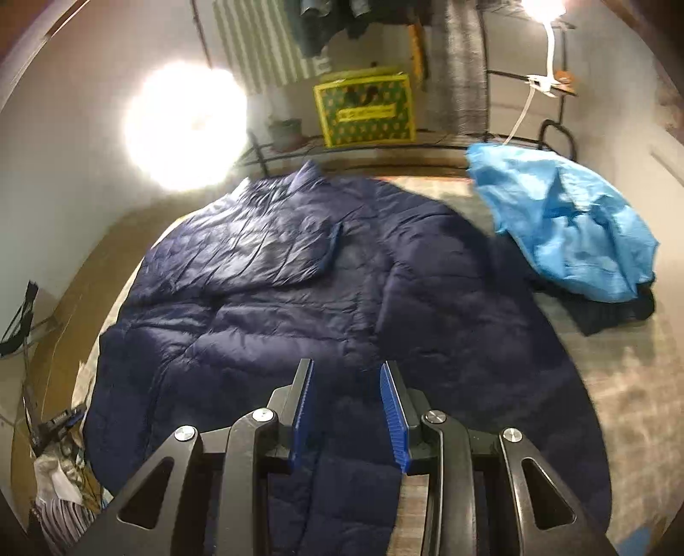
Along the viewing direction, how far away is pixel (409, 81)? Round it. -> Approx. 0.68 m
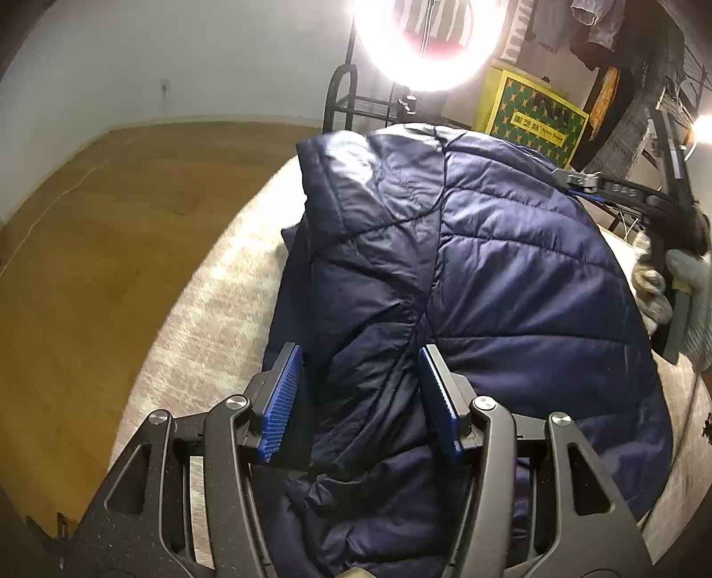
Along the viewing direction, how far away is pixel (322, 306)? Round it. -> Approx. 0.13 m
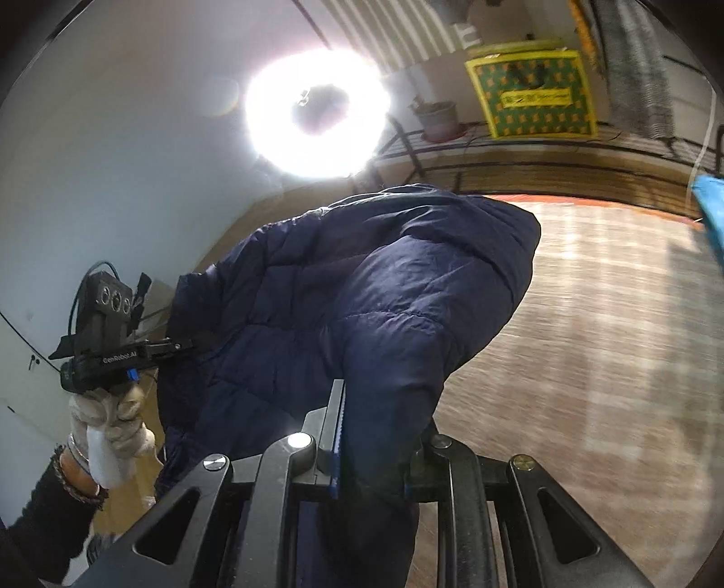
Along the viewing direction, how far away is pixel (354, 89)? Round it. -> Approx. 0.50 m
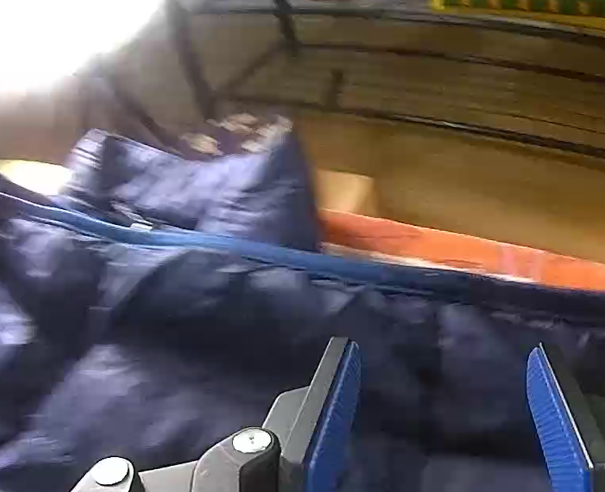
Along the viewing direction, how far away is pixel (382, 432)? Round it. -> Approx. 0.17 m
